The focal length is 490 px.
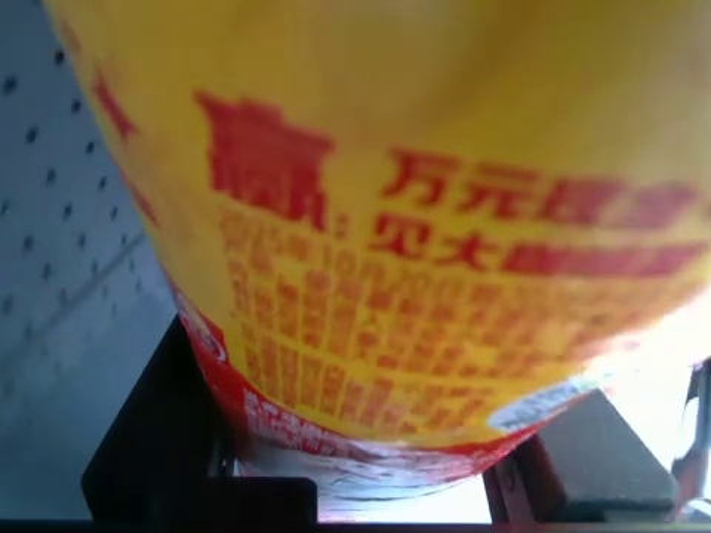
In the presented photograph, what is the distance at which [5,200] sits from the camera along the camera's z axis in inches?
7.90

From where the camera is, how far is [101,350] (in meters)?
0.302

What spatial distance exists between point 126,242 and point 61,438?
0.399 feet

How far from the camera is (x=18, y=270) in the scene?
0.223m

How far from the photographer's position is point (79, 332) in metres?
0.282

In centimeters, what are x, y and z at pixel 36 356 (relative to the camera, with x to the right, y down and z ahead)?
(-17.9, 5.0, 25.7)

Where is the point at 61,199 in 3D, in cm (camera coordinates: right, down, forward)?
(-14.6, -3.4, 22.9)

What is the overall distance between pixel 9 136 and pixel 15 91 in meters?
0.019

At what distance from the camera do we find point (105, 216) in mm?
261

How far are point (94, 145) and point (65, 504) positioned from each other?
196 millimetres

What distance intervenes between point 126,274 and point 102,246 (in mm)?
37

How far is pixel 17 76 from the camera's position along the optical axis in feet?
0.596

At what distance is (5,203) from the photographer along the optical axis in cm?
20.1

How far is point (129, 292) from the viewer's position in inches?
12.30

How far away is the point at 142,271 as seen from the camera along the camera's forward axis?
12.52 inches

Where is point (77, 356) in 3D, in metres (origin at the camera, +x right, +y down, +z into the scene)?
(-0.174, 0.056, 0.289)

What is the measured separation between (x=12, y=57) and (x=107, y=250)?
121mm

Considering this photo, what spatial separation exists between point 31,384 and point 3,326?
5.1 centimetres
